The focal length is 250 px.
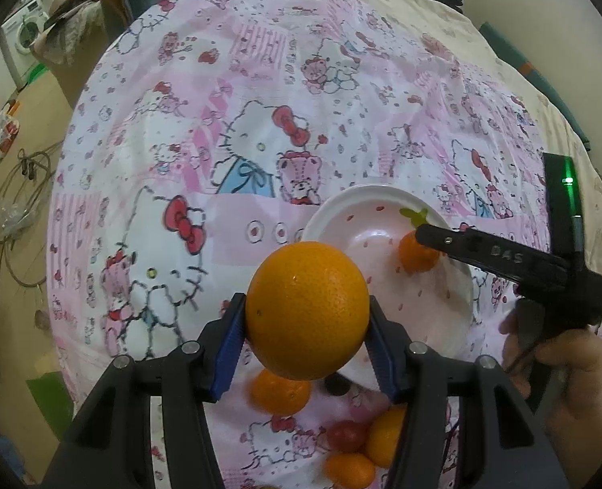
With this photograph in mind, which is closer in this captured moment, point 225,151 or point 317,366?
point 317,366

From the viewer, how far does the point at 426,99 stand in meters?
0.327

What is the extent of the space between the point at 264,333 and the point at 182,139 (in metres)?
0.199

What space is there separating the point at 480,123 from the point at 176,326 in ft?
1.755

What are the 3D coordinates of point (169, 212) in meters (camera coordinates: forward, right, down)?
(0.171, -0.102, -0.024)

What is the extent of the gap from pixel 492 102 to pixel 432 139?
0.387m

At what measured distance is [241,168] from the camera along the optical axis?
214 mm

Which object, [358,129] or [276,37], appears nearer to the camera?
[358,129]

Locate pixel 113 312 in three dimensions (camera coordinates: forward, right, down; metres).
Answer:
(0.147, -0.145, 0.054)

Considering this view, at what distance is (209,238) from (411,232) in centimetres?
18.8

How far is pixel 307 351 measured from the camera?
82 mm

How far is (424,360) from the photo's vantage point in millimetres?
63

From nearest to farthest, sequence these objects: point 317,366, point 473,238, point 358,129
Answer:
point 317,366, point 473,238, point 358,129

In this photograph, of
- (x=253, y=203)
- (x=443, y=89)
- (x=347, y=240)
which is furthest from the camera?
(x=443, y=89)

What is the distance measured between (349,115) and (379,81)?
0.489 feet

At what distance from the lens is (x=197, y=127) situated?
211 millimetres

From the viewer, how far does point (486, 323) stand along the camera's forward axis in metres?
0.241

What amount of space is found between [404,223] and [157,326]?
0.820 feet

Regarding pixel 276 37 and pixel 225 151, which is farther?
pixel 276 37

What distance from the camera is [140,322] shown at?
14.7 centimetres

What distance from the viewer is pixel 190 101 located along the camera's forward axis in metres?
0.219

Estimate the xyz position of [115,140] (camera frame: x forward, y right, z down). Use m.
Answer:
(0.190, -0.198, -0.108)

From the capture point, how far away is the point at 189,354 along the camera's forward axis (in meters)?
0.068
